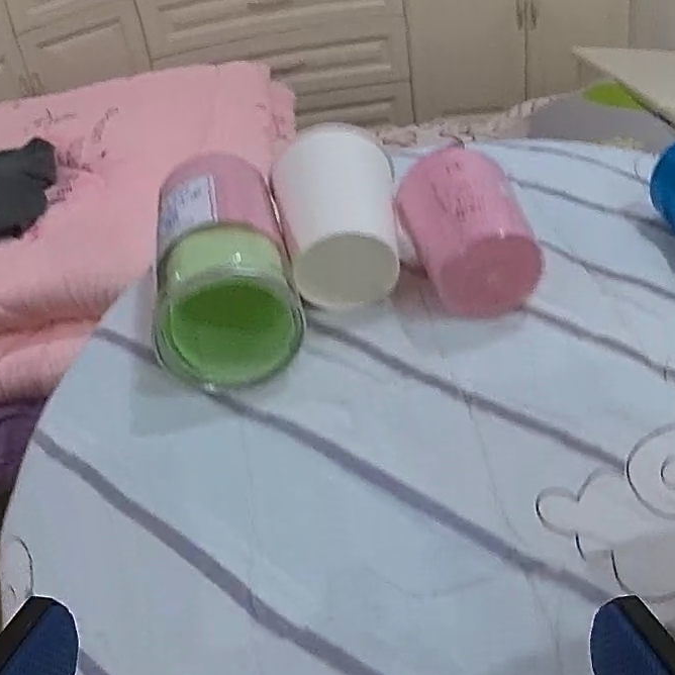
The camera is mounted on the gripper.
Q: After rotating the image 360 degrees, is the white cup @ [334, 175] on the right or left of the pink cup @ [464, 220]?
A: Left
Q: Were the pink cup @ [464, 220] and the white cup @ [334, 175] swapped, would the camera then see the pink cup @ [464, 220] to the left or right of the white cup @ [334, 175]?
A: Left
